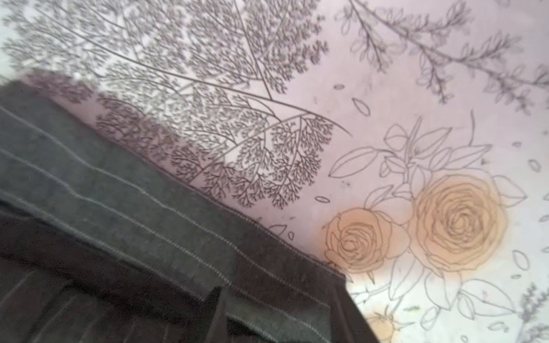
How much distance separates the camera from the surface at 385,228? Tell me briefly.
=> That's 11.7 centimetres.
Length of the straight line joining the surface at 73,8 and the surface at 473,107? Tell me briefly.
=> Close to 15.7 centimetres.
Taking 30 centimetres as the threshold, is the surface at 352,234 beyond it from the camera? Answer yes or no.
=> No.
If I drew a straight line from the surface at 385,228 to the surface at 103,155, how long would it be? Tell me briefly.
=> About 11.2 centimetres.
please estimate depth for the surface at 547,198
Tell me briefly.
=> Around 11.4 centimetres.
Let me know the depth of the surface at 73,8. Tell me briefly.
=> Roughly 10.2 centimetres from the viewpoint.
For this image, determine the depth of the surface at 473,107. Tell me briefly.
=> The depth is 10.7 centimetres.
